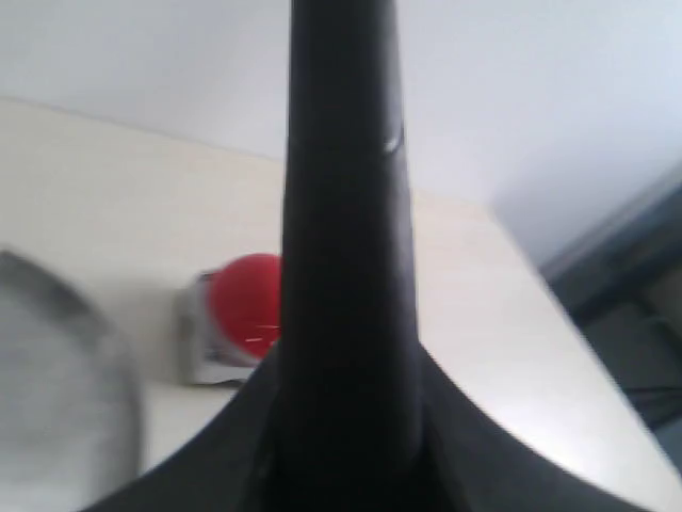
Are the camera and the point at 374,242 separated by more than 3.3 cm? yes
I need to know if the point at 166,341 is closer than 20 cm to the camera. no
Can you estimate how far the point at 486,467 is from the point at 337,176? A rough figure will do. 4 cm
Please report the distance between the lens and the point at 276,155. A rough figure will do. 63 cm
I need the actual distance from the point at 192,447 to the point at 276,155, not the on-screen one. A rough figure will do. 58 cm
